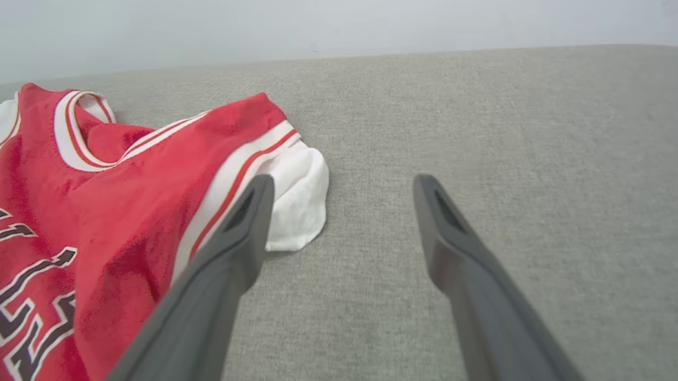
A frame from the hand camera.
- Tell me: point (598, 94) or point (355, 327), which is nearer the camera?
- Point (355, 327).
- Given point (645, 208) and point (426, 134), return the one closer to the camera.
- Point (645, 208).
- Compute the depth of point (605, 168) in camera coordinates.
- 20.7cm.
